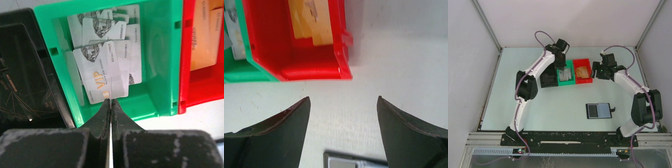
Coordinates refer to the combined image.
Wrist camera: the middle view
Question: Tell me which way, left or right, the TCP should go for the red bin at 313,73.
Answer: Left

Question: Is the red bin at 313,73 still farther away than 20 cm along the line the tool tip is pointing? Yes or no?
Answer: No

